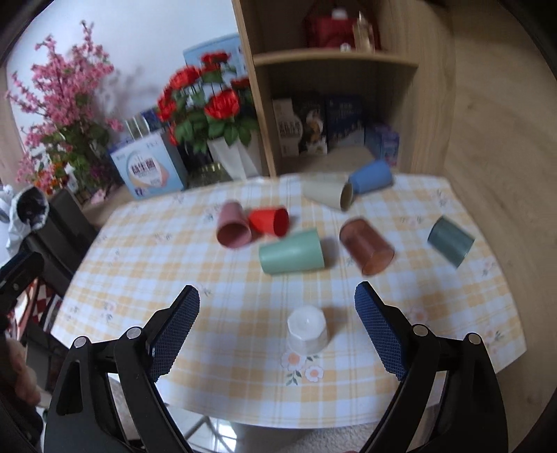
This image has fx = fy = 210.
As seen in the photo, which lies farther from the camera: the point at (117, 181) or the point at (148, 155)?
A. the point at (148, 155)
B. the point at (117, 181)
B. the point at (117, 181)
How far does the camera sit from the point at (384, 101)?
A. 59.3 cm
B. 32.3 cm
A. 59.3 cm
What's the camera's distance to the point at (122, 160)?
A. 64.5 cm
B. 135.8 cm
A. 64.5 cm
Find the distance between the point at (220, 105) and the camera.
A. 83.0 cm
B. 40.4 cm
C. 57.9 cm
B. 40.4 cm
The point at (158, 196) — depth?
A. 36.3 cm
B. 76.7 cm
B. 76.7 cm
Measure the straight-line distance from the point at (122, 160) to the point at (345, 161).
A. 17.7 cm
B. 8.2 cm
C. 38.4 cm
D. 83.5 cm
D. 83.5 cm
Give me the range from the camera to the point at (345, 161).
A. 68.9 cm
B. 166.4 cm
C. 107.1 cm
A. 68.9 cm
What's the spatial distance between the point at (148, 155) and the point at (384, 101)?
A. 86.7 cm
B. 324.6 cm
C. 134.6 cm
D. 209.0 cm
A. 86.7 cm
